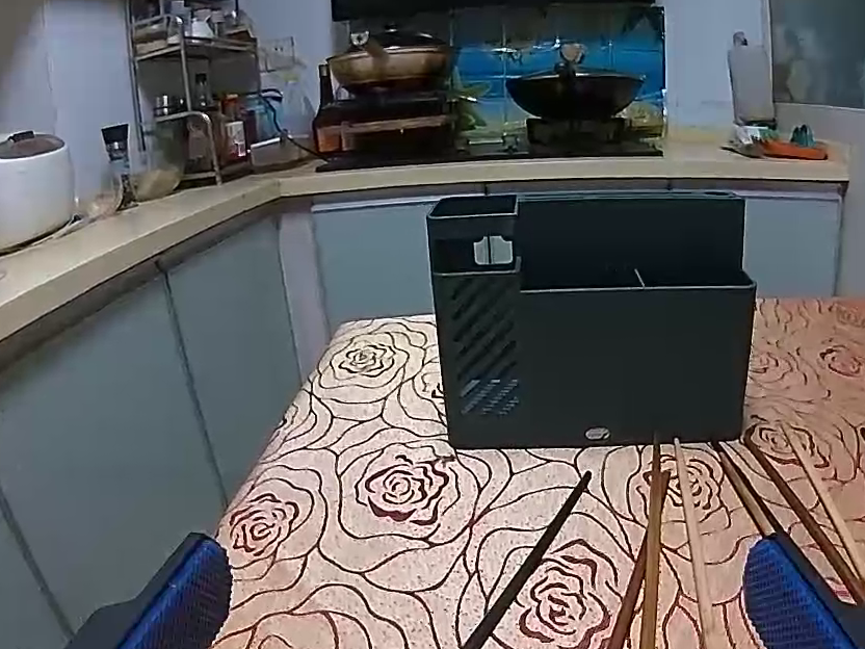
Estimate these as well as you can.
Operator: A person stands in front of the camera, facing it. Which of their hands, left or right, is farther from the rice cooker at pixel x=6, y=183?
Robot: left
Operator: Gust hitting the rice cooker on its outward-facing side: would it move right or left in the photo?
Robot: right
